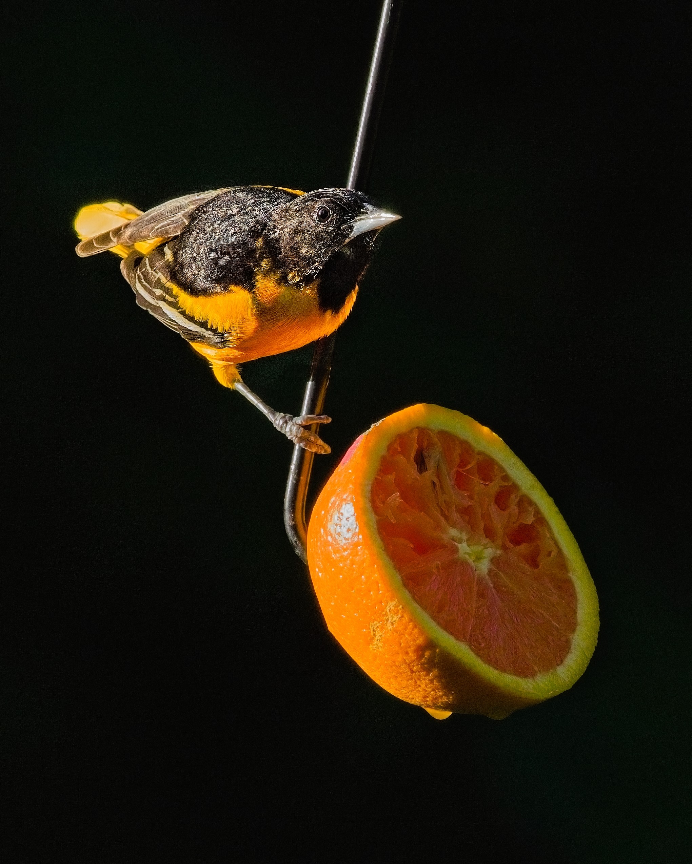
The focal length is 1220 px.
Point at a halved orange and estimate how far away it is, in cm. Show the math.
Pixel: (451, 568)
Opposite edges: (360, 438), (541, 700)
Apparent size = √((541 − 360)² + (700 − 438)²) = 318 px
Physical size ≈ 7.3 cm
Depth = focal length × physical size / apparent size = 1220 × 7.3 / 318 = 28.0 cm
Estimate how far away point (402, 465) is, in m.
0.28
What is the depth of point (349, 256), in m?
0.30
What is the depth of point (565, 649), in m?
0.29
